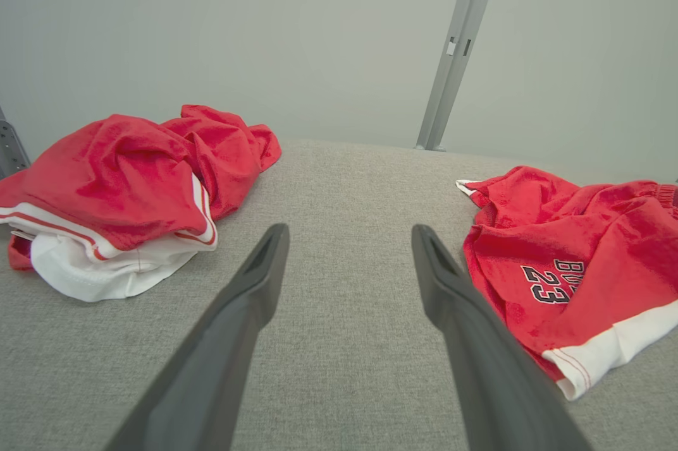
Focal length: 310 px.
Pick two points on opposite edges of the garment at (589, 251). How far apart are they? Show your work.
True size ~ 18.2 cm
Edge pixels: (520, 167), (660, 337)
Size in pixels = sqrt((660 - 520)**2 + (337 - 167)**2) = 220 px
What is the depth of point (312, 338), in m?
0.185
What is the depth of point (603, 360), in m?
0.175
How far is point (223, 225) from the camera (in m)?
0.250
